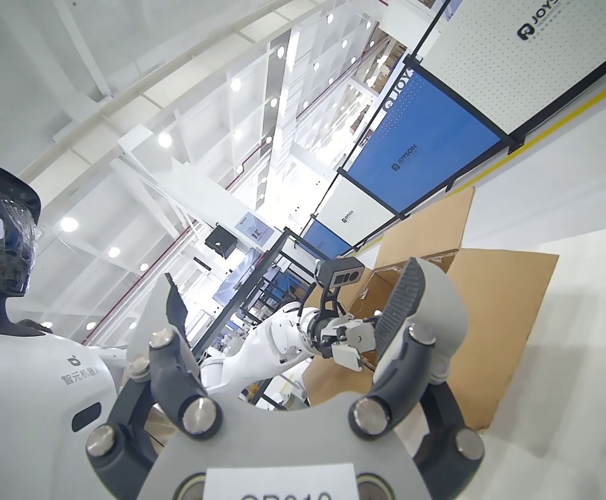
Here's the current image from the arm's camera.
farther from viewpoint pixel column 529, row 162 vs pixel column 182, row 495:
Pixel column 529, row 162.
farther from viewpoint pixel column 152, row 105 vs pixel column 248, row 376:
Pixel column 152, row 105.
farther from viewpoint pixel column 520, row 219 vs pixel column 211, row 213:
Pixel column 211, row 213.
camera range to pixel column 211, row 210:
13.6 ft.
